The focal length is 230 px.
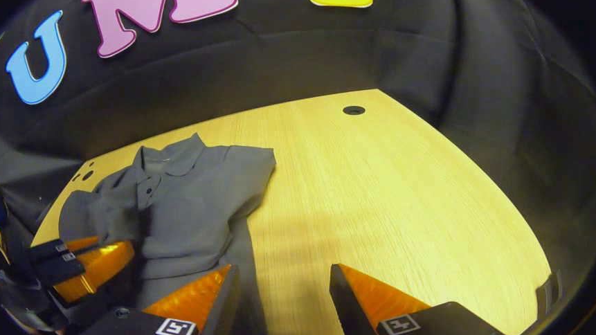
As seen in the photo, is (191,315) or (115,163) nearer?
(191,315)

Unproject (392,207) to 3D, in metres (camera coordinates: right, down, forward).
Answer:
(0.113, 0.052, 0.244)

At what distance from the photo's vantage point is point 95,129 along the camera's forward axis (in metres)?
0.463

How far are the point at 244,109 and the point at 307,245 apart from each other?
475 mm

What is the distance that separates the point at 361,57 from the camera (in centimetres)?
51.2

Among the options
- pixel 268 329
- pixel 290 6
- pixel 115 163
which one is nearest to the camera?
pixel 268 329

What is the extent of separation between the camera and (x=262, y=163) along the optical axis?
32.0 cm

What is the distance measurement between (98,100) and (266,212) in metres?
0.583

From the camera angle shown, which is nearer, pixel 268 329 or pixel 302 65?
pixel 268 329

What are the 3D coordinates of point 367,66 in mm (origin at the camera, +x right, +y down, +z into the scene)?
(196, -318, 538)

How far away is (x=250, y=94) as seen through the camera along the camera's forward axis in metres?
0.544

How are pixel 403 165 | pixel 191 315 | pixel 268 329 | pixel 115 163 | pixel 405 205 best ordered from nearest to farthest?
pixel 191 315
pixel 268 329
pixel 405 205
pixel 403 165
pixel 115 163

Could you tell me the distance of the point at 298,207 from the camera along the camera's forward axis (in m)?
0.271

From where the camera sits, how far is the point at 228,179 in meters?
0.245

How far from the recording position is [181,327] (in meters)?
0.055

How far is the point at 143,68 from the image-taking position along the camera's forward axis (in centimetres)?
38.8

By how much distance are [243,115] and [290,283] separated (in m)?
0.488

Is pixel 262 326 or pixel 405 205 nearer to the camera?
pixel 262 326

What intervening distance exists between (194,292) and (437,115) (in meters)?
0.768

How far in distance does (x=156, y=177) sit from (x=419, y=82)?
29.61 inches

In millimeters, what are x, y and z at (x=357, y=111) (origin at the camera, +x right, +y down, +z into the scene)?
(133, -140, 468)

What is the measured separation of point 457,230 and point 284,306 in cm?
20.6

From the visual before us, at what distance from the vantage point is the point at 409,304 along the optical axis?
0.080 m
